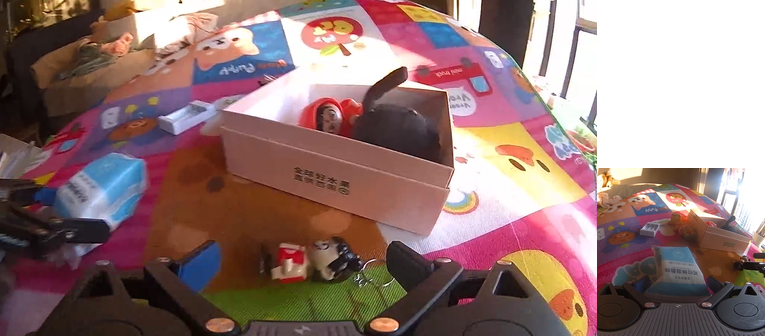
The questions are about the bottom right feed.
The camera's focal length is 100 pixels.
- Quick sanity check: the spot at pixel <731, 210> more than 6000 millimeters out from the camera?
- no
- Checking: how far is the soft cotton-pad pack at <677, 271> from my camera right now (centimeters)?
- 12.2 centimeters
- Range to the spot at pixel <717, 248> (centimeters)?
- 27.7 centimeters
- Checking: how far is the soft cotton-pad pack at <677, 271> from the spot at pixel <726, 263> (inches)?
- 6.8 inches
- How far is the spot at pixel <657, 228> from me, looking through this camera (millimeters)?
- 309 millimeters
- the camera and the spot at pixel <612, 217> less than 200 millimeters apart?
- no
